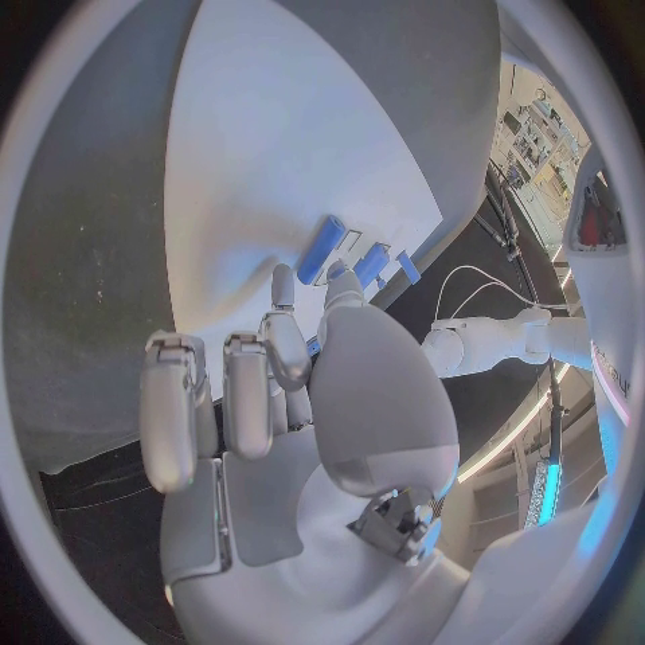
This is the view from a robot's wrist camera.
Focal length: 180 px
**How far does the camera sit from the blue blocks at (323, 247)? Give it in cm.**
12.7 centimeters

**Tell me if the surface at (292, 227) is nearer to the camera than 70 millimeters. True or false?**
false

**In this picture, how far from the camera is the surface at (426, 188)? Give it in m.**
0.164 meters

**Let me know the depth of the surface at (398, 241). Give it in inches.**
9.1 inches

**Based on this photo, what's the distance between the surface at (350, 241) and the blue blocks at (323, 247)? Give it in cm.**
2.8 centimeters

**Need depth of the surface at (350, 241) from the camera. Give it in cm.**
14.1 centimeters

